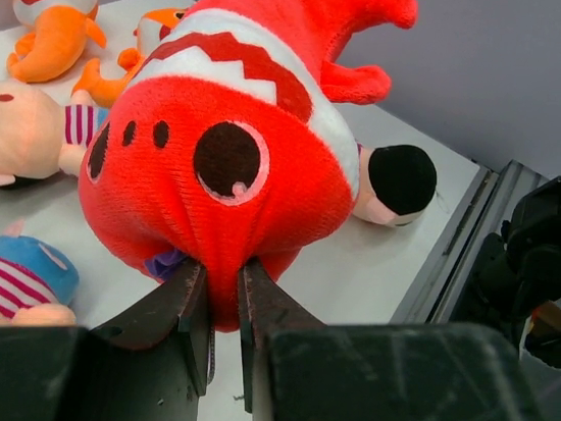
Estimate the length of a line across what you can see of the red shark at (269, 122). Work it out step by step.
Actual span ≈ 8.2 cm
Endpoints: (161, 45), (358, 186)
Span in pixels = √((358 − 161)² + (186 − 45)²) = 242 px
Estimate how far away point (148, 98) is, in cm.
12.1
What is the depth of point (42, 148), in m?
0.39
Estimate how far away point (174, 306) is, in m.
0.09
